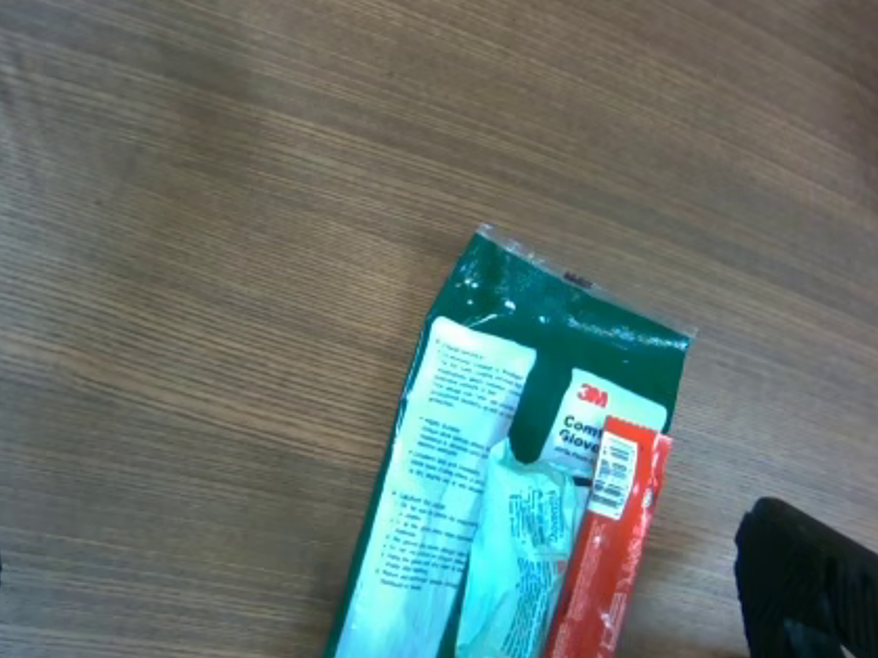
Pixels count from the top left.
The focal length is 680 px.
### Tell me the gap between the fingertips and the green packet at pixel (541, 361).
23.0 cm

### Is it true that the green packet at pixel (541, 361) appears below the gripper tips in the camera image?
no

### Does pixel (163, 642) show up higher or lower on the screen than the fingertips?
lower

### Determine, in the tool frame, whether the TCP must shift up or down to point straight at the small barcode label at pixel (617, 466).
down

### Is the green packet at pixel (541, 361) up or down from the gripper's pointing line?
down

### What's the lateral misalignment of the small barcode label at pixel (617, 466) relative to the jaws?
9.6 cm right

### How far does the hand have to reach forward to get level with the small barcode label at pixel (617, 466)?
15.0 cm

